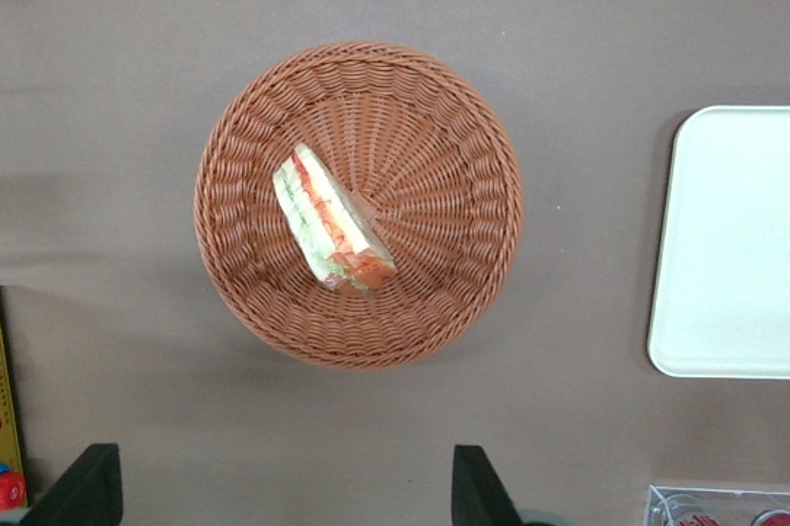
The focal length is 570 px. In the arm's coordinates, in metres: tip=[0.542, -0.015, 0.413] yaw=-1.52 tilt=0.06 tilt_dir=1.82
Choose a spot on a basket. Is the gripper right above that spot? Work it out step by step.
Basket: pixel (398, 127)
Going straight down, the gripper lands at: (336, 276)
Offset right in the image: about 0.054 m
Offset up in the image: about 0.120 m
Image right, in the arm's axes = (cos(yaw), sin(yaw)) = (cos(-1.52), sin(-1.52)) = (0.051, -0.999)
Image up, in the arm's axes = (-sin(yaw), cos(yaw)) = (0.999, 0.051)
Move = offset right * image right + offset up * image up = 0.054 * (0.051, -0.999) + 0.120 * (0.999, 0.051) = (0.123, -0.048) m
New position = tip + move = (0.542, -0.015) + (0.123, -0.048) = (0.665, -0.063) m
Length of the move = sqrt(0.123^2 + (-0.048)^2) = 0.132 m
Lined up (within 0.02 m)? 0.132 >= 0.02, so no
